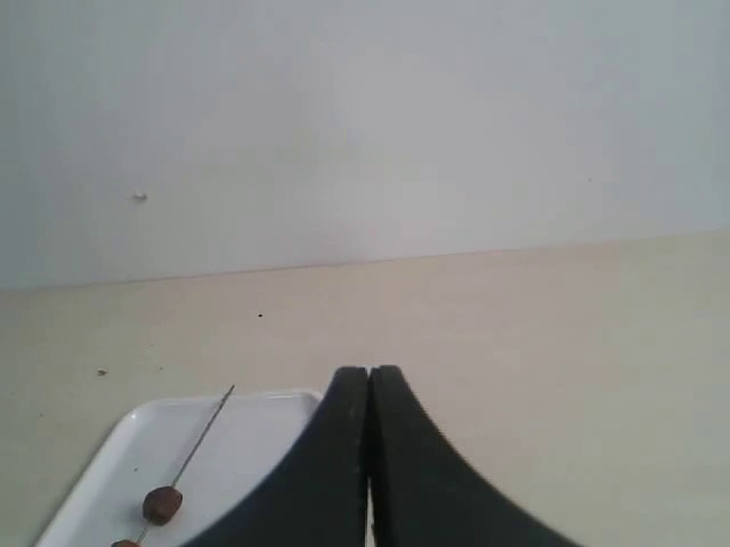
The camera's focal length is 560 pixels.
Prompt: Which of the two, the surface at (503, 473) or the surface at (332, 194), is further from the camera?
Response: Farther: the surface at (332, 194)

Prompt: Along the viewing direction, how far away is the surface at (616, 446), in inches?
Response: 15.8 inches from the camera.

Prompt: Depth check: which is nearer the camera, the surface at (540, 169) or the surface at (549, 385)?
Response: Going with the surface at (549, 385).

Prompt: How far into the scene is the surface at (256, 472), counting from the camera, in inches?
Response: 17.2 inches or so.

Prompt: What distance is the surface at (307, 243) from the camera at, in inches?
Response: Roughly 28.7 inches from the viewpoint.

